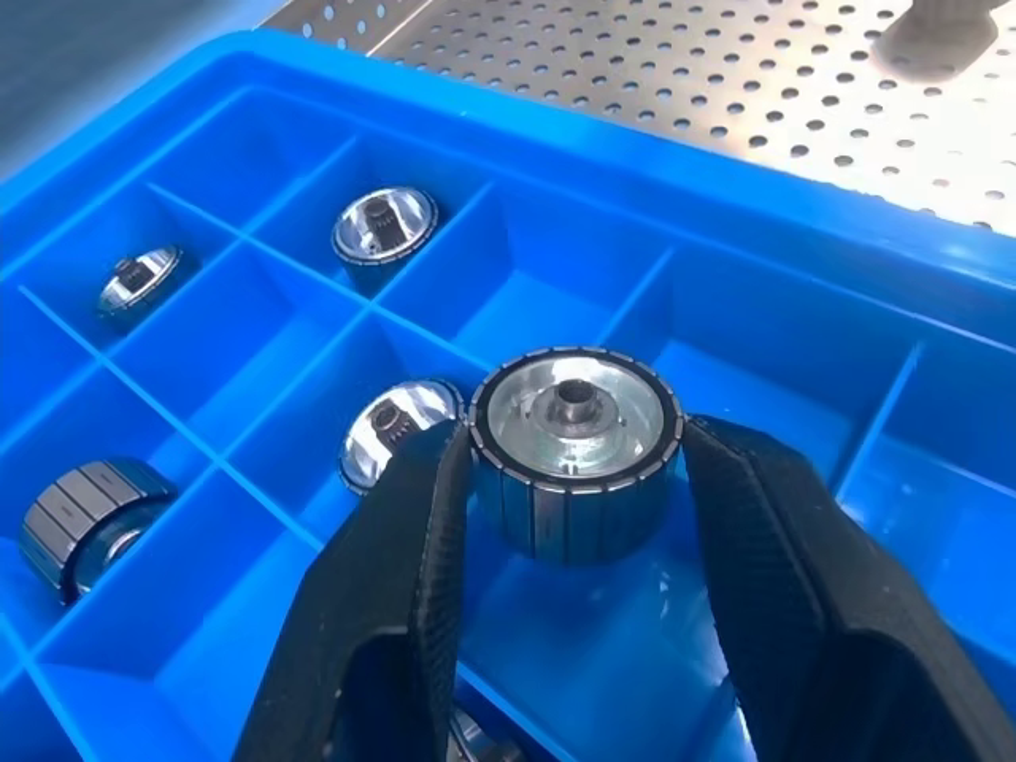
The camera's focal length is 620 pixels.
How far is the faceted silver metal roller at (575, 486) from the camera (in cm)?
11.9
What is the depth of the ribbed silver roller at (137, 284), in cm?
19.5
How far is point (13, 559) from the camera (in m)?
0.166
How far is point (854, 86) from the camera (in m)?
0.239
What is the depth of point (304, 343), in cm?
19.5
